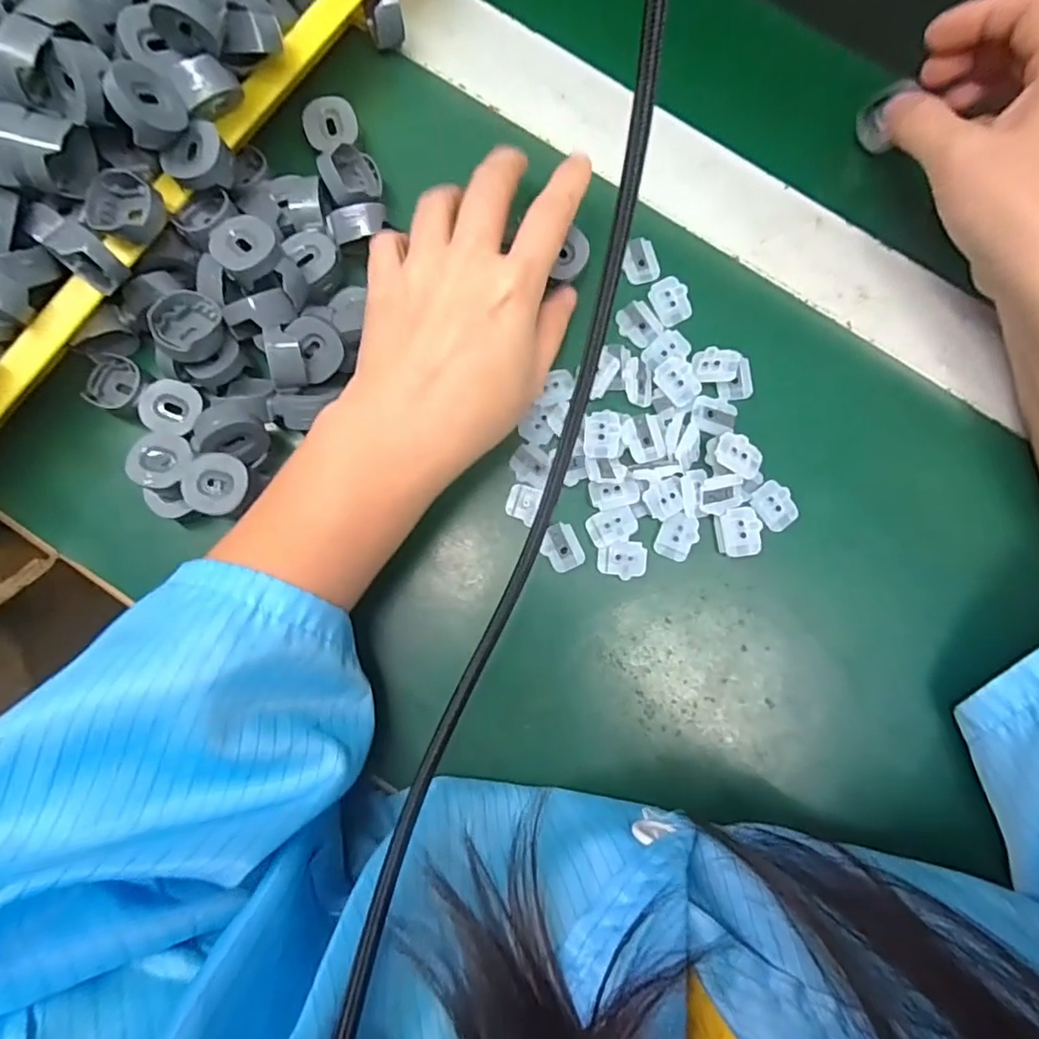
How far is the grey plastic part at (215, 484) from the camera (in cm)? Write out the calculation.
Edges: (180, 484), (249, 484)
True span ≈ 2.8 cm
Apparent span = 249 - 180 = 69 px
Focal length ≈ 590 px
Distance = focal length * true span / apparent span = 590 * 2.8 / 69 = 23.9 cm
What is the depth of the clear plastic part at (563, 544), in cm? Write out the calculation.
Edges: (549, 526), (571, 570)
True span ≈ 2.2 cm
Apparent span = sqrt((571 - 549)^2 + (570 - 526)^2) = 49 px
Distance = focal length * true span / apparent span = 590 * 2.2 / 49 = 26.5 cm
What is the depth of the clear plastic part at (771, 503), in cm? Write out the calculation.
Edges: (760, 485), (789, 525)
True span ≈ 2.3 cm
Apparent span = sqrt((789 - 760)^2 + (525 - 485)^2) = 49 px
Distance = focal length * true span / apparent span = 590 * 2.3 / 49 = 27.7 cm
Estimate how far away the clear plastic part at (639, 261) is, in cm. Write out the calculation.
Edges: (641, 237), (641, 285)
True span ≈ 2.3 cm
Apparent span = 285 - 237 = 48 px
Distance = focal length * true span / apparent span = 590 * 2.3 / 48 = 28.3 cm
